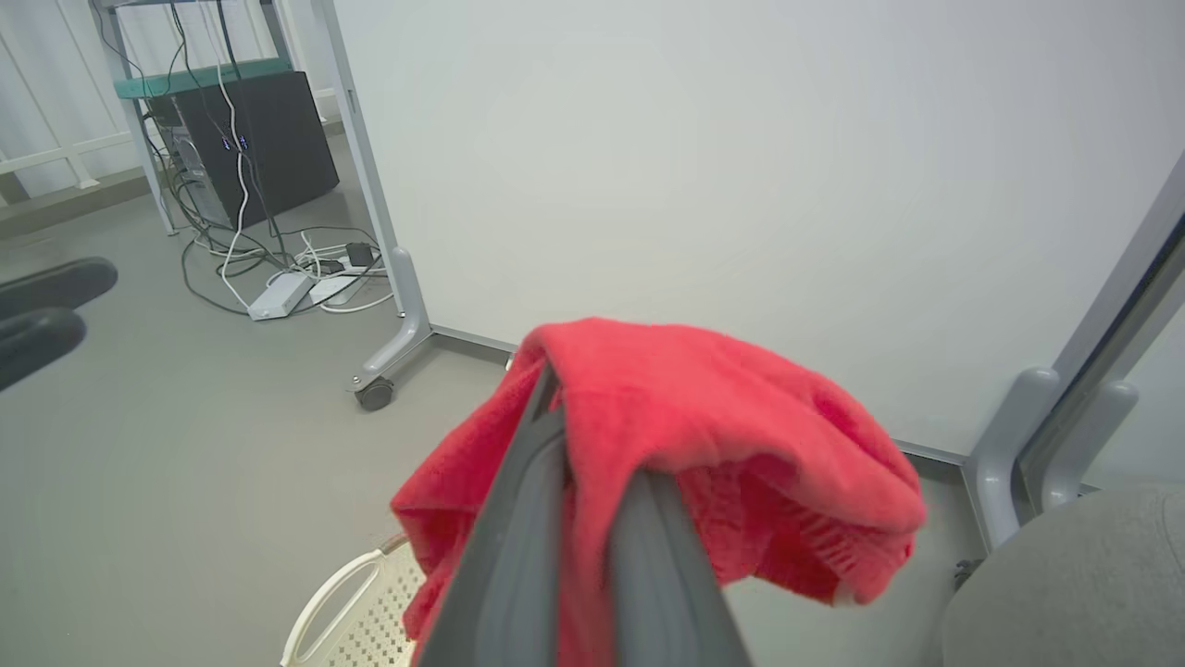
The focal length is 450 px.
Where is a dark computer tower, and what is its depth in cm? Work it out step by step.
Location: (278, 121)
Opposite edges: (179, 167), (322, 127)
Apparent size = sqrt((322 - 179)**2 + (167 - 127)**2) = 148 px
Physical size ~ 55.7 cm
Distance = focal length * physical size / apparent size = 450 * 55.7 / 148 = 169.4 cm
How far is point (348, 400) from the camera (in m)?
0.860
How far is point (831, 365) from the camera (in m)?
0.610
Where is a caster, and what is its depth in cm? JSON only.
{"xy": [376, 395], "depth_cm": 82.0}
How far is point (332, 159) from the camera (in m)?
2.102
